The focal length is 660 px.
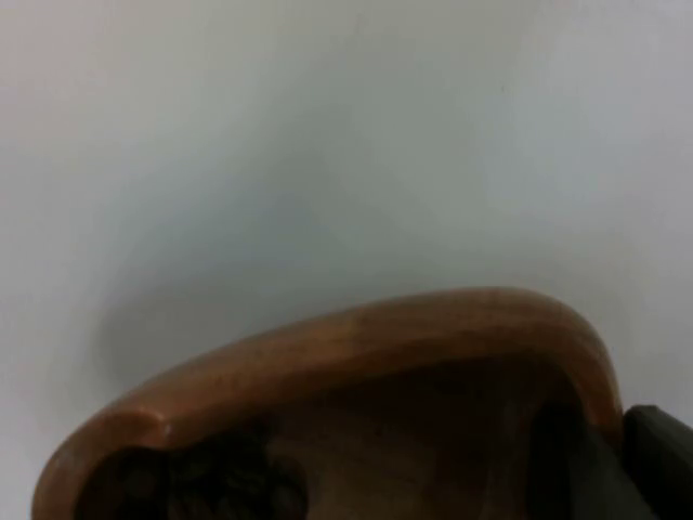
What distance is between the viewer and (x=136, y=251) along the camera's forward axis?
134 millimetres

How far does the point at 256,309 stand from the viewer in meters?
0.139

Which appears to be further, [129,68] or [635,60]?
[635,60]

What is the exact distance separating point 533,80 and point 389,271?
0.053 m

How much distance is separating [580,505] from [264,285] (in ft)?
0.251

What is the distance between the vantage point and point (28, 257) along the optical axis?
13.0 cm

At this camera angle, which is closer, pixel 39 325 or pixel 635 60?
pixel 39 325

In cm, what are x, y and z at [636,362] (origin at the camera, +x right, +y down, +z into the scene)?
(6.8, 2.0, 15.6)

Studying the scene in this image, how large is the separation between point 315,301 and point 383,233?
0.021m

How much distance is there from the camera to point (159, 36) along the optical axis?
133 mm

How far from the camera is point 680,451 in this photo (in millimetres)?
100

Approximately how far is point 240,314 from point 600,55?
0.325ft

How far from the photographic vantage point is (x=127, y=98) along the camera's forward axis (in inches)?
5.20

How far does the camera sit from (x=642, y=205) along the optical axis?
0.154 meters

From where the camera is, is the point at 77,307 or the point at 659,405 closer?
the point at 77,307

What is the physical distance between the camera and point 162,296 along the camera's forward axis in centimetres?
13.5

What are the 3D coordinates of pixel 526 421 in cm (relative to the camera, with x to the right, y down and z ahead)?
(3.5, 2.7, 12.6)

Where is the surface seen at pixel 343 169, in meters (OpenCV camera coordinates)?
(0.000, -0.023, 0.141)

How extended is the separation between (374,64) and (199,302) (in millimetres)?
62

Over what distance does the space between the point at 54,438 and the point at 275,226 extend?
0.061 m

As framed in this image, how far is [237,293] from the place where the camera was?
13.8cm
